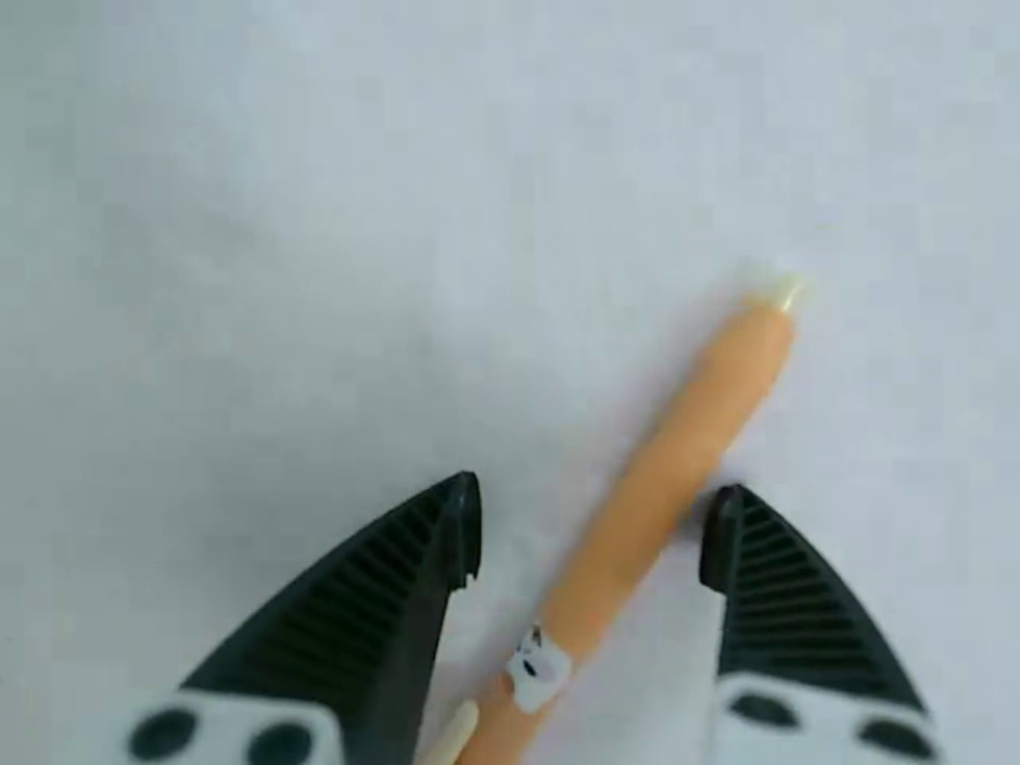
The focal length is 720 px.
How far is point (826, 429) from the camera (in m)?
0.134
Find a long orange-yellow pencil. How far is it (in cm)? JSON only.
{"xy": [735, 373], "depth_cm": 12.7}
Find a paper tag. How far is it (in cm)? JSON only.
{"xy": [539, 665], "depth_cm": 14.3}
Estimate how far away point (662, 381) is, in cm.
13.2
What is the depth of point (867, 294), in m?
0.125
